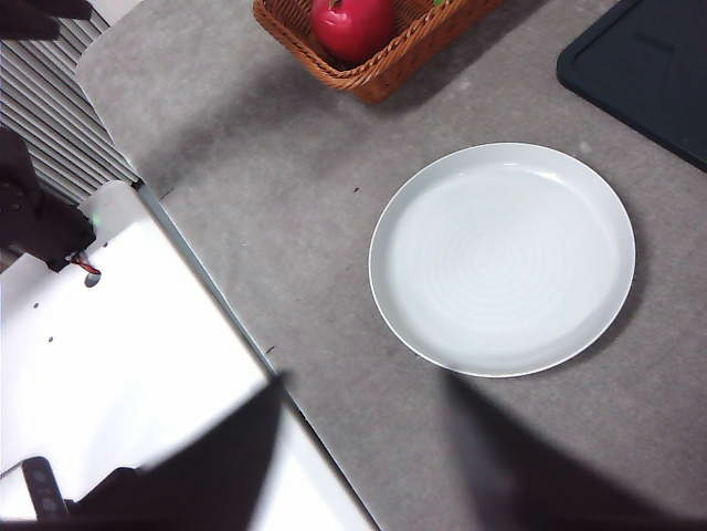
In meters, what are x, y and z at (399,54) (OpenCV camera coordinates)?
(0.031, -0.173, 0.413)

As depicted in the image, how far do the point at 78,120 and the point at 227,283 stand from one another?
4.477 feet

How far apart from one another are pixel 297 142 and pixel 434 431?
30.4cm

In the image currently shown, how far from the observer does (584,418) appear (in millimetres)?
317

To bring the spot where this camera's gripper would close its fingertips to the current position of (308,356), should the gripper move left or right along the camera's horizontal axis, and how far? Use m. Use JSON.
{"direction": "left", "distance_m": 0.044}

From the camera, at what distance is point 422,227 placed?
40.5 cm

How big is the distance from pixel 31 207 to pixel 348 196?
0.288m

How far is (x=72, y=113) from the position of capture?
1.488 meters

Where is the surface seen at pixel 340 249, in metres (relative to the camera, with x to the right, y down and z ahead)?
(-0.019, -0.013, 0.428)

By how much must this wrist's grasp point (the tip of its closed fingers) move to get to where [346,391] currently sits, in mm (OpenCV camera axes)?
(-13, 66, 253)

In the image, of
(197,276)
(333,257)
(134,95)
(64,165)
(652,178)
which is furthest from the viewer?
(64,165)

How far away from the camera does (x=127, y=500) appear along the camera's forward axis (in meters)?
0.070

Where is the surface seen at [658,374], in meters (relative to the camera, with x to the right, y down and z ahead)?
(0.186, 0.069, 0.313)

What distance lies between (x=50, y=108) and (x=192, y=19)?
105.3 centimetres

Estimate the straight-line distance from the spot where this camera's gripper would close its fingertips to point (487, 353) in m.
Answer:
0.244

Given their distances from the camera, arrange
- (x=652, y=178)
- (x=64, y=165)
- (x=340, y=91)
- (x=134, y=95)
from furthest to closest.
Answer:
1. (x=64, y=165)
2. (x=134, y=95)
3. (x=340, y=91)
4. (x=652, y=178)

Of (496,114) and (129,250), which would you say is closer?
(496,114)

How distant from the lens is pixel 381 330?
38.6cm

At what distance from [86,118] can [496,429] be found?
5.715 feet

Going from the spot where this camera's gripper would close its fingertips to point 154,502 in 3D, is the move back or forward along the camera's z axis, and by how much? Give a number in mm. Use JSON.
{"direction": "back", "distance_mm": 53}

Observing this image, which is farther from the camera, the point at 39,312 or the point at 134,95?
the point at 134,95

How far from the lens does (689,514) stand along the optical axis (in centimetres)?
28.0

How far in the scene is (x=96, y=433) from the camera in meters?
0.434

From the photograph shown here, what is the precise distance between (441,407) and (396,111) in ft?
0.899

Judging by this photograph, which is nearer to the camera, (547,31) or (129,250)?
(547,31)

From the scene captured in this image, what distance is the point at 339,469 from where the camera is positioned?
1.174ft

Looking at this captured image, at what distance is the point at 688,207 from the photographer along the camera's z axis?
34.7 cm
